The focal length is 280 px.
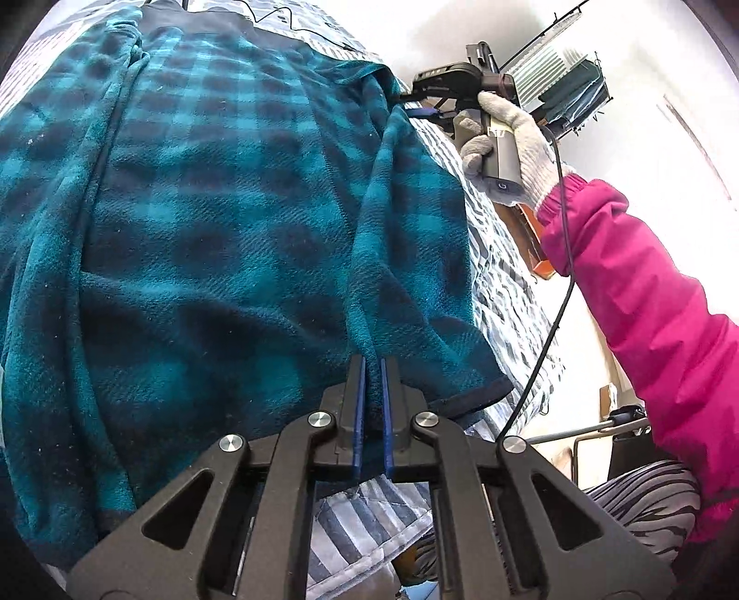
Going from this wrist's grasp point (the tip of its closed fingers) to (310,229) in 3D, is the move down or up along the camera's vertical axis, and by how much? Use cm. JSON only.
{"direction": "up", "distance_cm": 7.7}

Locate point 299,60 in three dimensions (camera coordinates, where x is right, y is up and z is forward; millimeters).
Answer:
(-104, 354, 317)

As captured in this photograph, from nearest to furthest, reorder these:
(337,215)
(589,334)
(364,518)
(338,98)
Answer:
(364,518)
(337,215)
(338,98)
(589,334)

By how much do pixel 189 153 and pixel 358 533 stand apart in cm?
26.2

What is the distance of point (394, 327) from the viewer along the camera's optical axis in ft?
0.50

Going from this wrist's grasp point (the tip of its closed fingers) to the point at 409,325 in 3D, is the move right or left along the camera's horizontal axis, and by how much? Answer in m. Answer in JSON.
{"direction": "right", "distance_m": 0.023}

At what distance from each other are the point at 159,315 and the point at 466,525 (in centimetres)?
13.5

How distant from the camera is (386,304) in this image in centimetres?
15.5

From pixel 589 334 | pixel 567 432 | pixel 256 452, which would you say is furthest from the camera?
pixel 589 334

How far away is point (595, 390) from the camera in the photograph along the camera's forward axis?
1363 mm

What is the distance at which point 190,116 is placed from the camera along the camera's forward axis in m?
0.17

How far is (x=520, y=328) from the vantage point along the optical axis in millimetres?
307

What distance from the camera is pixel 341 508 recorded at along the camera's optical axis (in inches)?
4.85

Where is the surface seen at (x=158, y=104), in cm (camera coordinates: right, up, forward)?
(-17.6, 15.9, 15.1)

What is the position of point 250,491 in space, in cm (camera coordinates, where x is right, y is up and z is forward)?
(-3.2, -5.3, 5.9)

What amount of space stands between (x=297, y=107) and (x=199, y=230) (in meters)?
0.18

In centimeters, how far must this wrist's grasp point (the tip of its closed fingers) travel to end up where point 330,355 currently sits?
2.4

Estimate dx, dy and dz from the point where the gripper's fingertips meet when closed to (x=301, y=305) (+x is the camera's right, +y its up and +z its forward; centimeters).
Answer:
(-3.6, 2.8, 2.3)

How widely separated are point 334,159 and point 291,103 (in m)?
0.09

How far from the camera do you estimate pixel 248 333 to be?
0.13m

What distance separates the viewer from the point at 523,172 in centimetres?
23.2

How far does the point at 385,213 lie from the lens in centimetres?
19.7

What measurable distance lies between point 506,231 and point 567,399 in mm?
1144

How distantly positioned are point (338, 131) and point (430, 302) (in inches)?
7.80

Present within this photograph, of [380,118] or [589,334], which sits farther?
[589,334]

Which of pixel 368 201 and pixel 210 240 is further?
pixel 368 201

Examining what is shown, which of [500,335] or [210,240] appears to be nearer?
[210,240]
